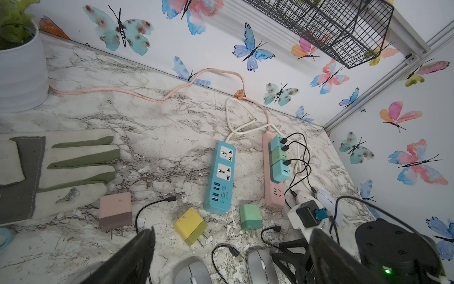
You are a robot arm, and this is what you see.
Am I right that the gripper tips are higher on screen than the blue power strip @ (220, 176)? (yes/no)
no
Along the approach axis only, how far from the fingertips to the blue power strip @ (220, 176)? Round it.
22 centimeters
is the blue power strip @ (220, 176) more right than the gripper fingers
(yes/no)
no
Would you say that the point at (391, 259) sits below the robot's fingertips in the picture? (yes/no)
yes
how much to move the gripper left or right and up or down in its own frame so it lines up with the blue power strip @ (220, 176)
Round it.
left 2 centimeters, down 13 centimeters
